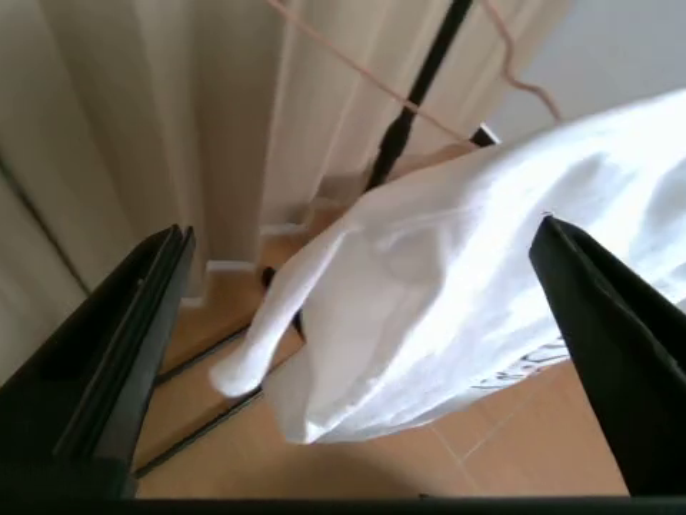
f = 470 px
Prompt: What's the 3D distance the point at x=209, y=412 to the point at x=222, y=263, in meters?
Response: 0.42 m

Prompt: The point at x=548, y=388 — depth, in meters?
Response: 1.41 m

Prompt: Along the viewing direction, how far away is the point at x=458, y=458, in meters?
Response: 1.26 m

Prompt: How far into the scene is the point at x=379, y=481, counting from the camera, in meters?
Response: 1.19 m

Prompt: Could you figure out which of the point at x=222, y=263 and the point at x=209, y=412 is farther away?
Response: the point at x=222, y=263

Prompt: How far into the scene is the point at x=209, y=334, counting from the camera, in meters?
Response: 1.28 m

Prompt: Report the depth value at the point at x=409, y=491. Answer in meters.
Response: 1.19 m

